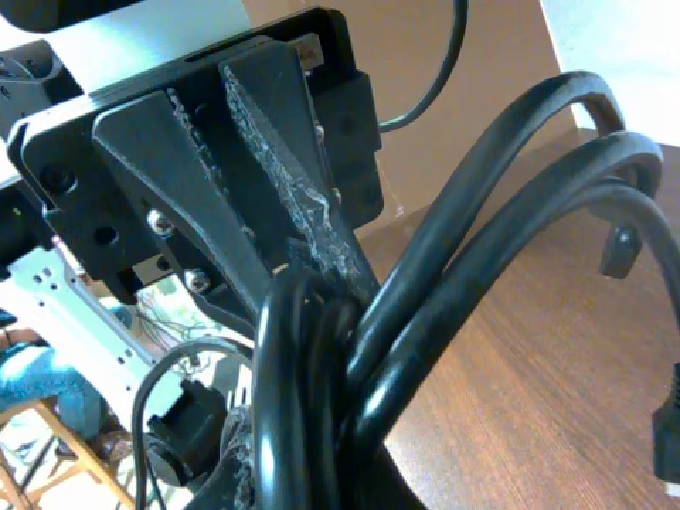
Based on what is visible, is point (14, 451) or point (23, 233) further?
point (14, 451)

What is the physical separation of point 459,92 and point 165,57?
0.918 meters

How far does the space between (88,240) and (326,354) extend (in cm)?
9.6

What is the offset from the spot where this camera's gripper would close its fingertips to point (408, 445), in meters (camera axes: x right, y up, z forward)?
(0.078, -0.171, 0.403)

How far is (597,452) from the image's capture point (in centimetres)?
40.3

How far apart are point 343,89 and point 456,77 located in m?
0.877

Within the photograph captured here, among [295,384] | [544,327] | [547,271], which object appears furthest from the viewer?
[547,271]

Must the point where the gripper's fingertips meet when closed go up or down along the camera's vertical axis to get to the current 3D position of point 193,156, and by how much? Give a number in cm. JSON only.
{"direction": "up", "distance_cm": 5.5}

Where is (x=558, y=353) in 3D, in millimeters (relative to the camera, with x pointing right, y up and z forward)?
(239, -108, 512)

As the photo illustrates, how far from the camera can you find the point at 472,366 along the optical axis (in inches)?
21.78

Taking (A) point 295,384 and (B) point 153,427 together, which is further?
(B) point 153,427

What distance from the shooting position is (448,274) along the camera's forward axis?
2.78 inches

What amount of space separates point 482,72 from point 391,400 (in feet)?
3.260

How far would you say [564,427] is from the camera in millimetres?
436

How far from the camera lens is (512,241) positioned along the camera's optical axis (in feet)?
0.237

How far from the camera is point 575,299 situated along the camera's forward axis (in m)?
0.571

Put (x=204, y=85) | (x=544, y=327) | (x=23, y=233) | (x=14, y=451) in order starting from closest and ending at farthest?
(x=204, y=85)
(x=23, y=233)
(x=544, y=327)
(x=14, y=451)

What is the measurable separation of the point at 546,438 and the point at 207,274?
42.0 cm

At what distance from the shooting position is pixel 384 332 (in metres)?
0.069

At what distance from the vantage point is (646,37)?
2.313ft

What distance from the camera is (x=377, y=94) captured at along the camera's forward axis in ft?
3.024

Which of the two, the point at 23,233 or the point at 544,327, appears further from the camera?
the point at 544,327

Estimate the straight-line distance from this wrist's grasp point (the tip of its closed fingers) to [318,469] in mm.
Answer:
37

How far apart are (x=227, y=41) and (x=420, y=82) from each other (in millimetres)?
873

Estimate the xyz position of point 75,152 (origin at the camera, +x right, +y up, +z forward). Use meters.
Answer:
(-0.066, 0.025, 0.111)

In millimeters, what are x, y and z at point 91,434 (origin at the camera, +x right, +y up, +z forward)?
(-960, -692, 1727)

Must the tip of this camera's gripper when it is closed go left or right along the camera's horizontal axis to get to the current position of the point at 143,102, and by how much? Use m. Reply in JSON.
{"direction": "left", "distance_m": 0.040}
